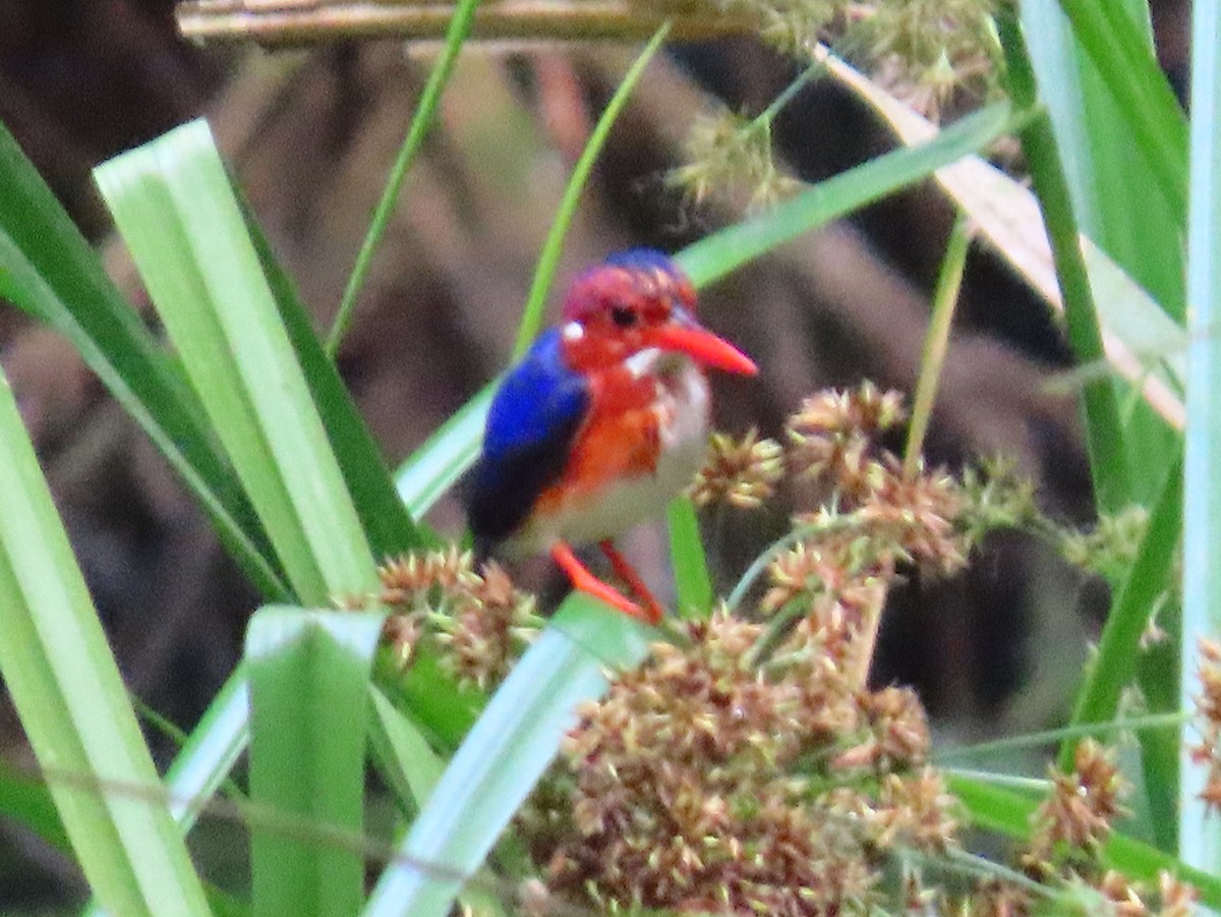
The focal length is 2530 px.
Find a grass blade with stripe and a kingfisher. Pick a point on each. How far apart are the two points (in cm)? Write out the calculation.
Grass blade with stripe: at (239, 355), depth ≈ 54.7 cm
Kingfisher: at (598, 423), depth ≈ 63.6 cm
Offset across the image ≈ 7.8 cm
Depth offset = 63.6 - 54.7 = 8.9 cm
Distance = √(offset across the image² + depth offset²) = √(7.8² + 8.9²) = 11.8 cm
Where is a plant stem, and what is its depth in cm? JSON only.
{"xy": [935, 341], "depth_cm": 63.9}
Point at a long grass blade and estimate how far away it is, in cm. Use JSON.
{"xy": [1069, 282], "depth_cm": 55.7}
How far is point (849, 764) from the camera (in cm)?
45.1
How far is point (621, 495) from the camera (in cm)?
62.6
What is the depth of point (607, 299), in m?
0.627
